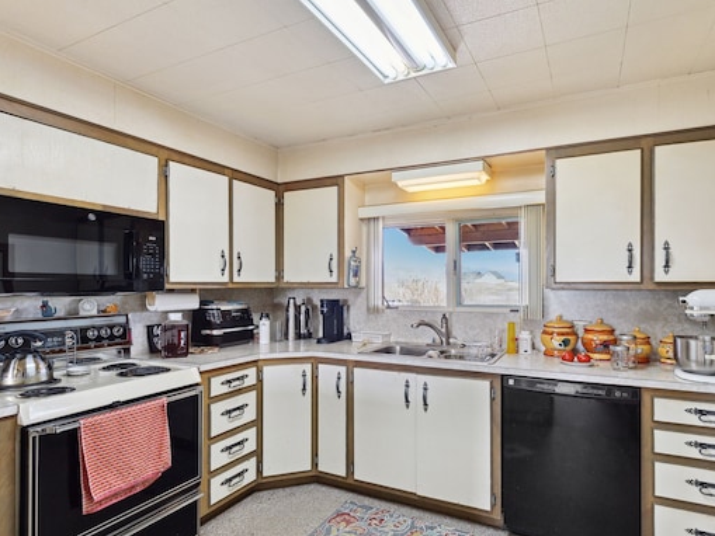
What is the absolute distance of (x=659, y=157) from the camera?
2.26 m

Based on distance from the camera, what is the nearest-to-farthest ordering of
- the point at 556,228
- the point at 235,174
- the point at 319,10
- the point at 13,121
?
the point at 319,10
the point at 13,121
the point at 556,228
the point at 235,174

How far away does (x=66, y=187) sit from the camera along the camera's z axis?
2.23 m

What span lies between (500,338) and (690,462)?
1.23 m

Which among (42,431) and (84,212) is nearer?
(42,431)

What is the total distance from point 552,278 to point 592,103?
1.02 metres

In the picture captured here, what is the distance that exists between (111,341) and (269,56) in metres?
1.82

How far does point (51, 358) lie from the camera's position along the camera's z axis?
2328 mm

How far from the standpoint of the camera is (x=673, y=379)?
6.54ft

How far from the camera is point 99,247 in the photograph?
2325 millimetres

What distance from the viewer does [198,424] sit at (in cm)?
239

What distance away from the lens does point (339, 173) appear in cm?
330

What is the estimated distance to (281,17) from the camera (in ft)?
5.98

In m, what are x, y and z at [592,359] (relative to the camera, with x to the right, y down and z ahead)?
(1.36, 0.53, 2.44)

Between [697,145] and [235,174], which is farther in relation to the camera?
[235,174]

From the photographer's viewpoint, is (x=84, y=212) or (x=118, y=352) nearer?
(x=84, y=212)

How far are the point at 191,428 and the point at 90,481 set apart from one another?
1.82ft

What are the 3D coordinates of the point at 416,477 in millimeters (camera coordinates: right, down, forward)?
(356, 1255, 2563)

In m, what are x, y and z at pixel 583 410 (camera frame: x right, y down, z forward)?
(1.13, 0.71, 2.10)

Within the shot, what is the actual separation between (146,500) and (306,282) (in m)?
1.76

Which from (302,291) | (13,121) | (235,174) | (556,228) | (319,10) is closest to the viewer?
(319,10)

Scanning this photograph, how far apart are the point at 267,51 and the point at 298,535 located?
8.11 feet

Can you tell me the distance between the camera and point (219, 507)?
256 centimetres
